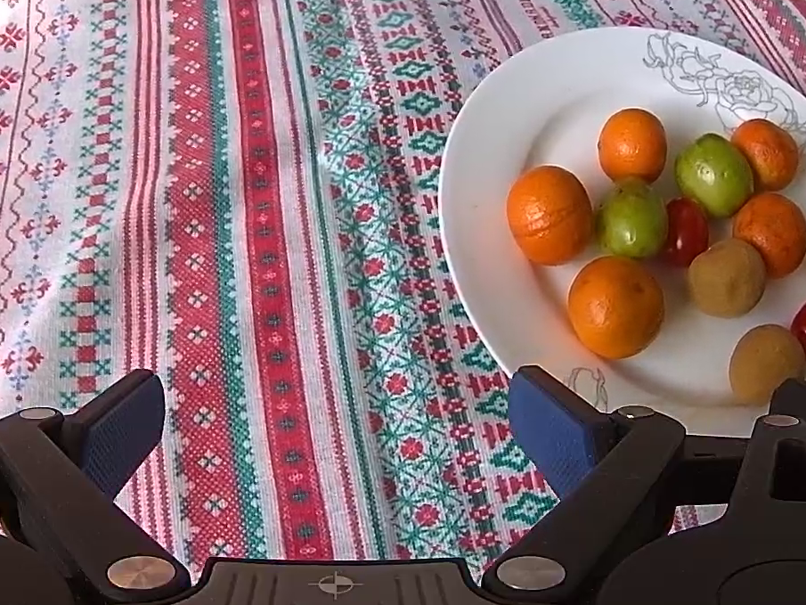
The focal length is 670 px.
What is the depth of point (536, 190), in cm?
21.4
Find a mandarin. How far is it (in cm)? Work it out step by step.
Pixel: (547, 204)
Edge pixels: (529, 171), (571, 260)
Size in the image = √((571 - 529)² + (260 - 171)²) = 98 px
Actual size ≈ 3.3 cm
Distance from the camera = focal length · actual size / size in the image = 670 · 3.3 / 98 = 22.6 cm
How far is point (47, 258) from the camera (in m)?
0.245
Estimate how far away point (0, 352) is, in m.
0.223
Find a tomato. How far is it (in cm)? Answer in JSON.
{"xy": [685, 244], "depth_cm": 21.5}
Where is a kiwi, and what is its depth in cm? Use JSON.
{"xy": [729, 273], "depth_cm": 19.7}
